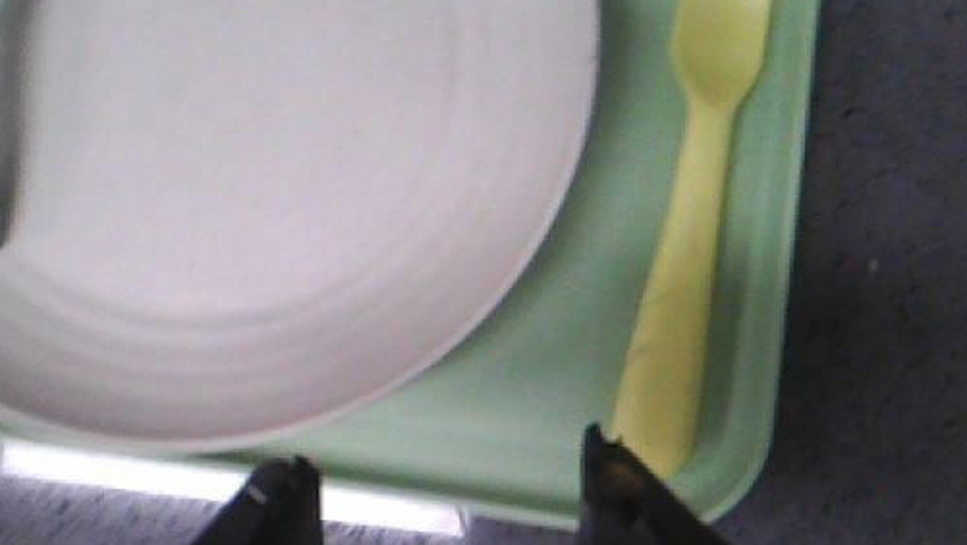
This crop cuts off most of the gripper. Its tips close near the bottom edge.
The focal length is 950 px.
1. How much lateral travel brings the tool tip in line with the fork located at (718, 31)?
right by 7.6 cm
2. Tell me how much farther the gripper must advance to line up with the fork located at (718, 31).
17.1 cm
